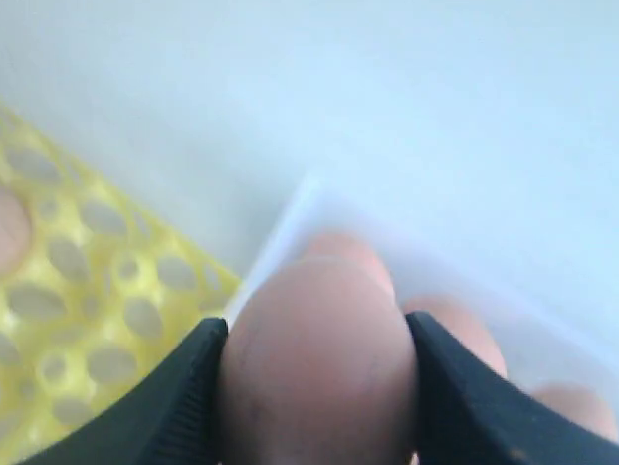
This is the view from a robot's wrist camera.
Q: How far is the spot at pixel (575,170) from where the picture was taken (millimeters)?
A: Estimated at 292 millimeters.
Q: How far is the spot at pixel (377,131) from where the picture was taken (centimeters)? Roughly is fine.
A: Roughly 30 centimeters from the viewpoint.
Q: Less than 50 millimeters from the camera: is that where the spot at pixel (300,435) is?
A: No
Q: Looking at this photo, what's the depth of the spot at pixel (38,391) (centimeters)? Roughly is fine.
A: Its depth is about 21 centimeters.
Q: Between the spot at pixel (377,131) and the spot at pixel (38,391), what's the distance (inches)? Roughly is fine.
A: They're about 9 inches apart.
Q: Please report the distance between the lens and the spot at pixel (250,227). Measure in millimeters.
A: It's roughly 280 millimeters from the lens.
